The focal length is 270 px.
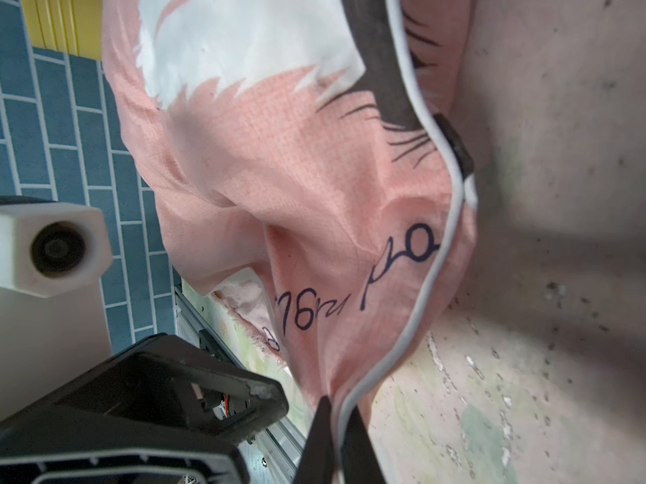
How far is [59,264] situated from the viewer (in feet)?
0.359

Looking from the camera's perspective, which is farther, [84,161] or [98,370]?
[84,161]

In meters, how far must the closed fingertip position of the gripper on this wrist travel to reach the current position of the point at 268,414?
0.043

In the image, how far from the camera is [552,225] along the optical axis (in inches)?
3.83

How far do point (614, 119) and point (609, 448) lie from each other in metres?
0.103

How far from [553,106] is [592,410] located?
0.101 meters

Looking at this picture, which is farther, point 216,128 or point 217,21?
point 216,128

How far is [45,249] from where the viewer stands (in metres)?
0.105

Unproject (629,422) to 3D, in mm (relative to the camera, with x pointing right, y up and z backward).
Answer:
(102, -56, -86)

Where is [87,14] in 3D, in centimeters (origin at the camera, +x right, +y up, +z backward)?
(-28.2, 25.3, -33.8)

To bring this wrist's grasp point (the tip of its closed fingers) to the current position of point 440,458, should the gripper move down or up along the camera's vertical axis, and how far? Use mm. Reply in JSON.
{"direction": "down", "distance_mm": 56}

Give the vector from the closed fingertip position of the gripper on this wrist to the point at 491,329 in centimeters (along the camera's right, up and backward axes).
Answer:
(7.1, 1.7, -2.3)

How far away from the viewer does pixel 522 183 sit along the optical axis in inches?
4.05

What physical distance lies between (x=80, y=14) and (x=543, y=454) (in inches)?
21.73

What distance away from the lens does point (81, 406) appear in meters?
0.108

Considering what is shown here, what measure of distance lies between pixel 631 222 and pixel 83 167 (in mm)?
670

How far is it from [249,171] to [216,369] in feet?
0.292

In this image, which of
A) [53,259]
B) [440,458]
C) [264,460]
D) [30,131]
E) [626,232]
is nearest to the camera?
[626,232]

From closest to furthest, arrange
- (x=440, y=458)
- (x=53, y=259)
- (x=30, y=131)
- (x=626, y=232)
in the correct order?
(x=626, y=232), (x=53, y=259), (x=440, y=458), (x=30, y=131)

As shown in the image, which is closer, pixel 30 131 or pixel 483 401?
pixel 483 401

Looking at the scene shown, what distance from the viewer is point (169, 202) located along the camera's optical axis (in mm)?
280

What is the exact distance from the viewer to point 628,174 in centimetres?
8.2

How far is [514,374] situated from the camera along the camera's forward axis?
11.1 cm

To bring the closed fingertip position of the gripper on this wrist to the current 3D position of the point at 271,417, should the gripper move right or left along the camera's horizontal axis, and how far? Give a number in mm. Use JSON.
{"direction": "left", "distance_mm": 26}

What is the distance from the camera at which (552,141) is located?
0.095 m

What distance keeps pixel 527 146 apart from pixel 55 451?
0.609 feet

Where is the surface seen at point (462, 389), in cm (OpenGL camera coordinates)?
(6.8, -6.7, -12.9)
